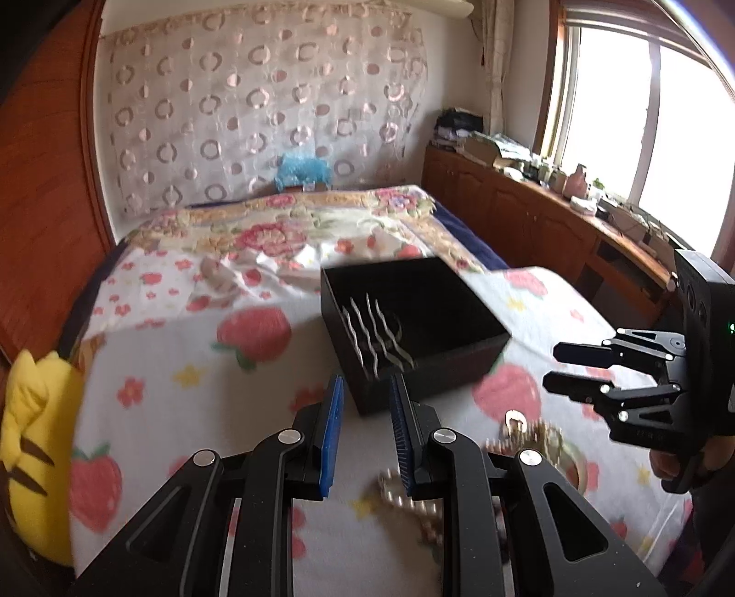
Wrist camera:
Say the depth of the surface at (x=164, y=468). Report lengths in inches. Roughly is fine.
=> Around 6 in.
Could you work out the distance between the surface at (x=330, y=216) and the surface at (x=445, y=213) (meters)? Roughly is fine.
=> Around 0.54 m.
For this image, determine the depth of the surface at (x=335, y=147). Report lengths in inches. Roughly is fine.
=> Around 69 in.
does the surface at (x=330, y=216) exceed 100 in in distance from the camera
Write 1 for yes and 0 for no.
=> 0
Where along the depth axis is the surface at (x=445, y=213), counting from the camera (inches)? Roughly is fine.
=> Around 49 in.
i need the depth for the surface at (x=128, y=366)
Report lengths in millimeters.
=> Around 202 mm.
